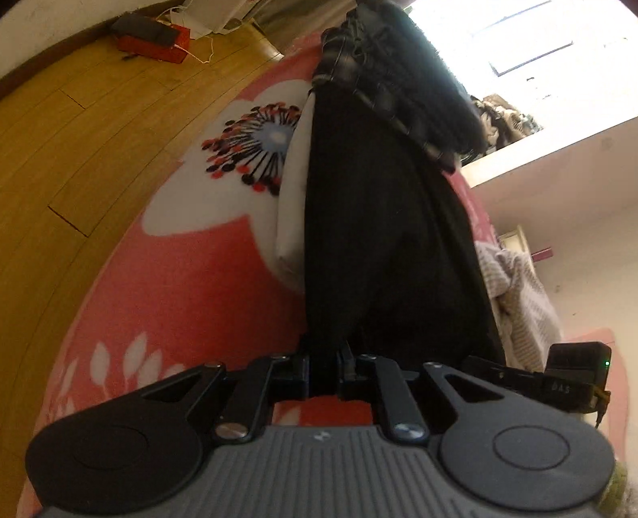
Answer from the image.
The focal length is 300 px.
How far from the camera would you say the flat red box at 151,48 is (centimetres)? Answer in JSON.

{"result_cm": 66.3}

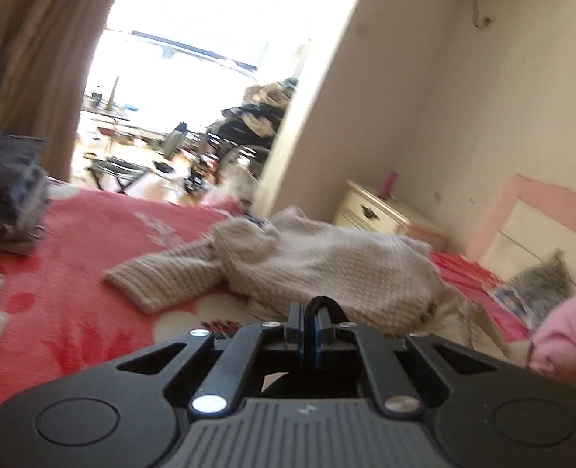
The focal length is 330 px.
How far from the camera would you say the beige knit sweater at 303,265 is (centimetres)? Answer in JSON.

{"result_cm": 59.2}

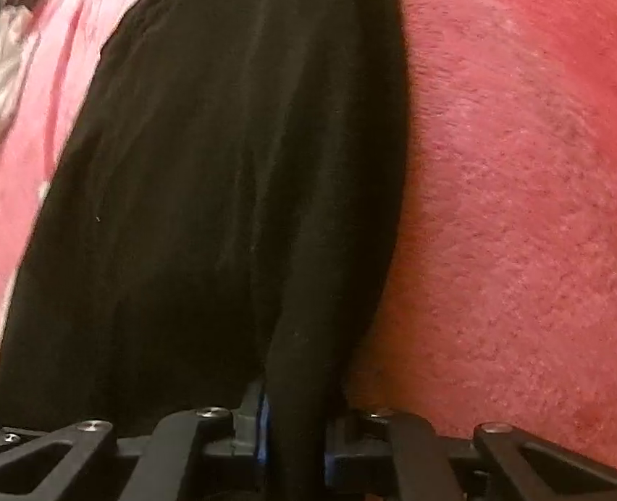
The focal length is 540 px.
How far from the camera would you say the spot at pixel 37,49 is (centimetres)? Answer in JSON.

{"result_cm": 50.1}

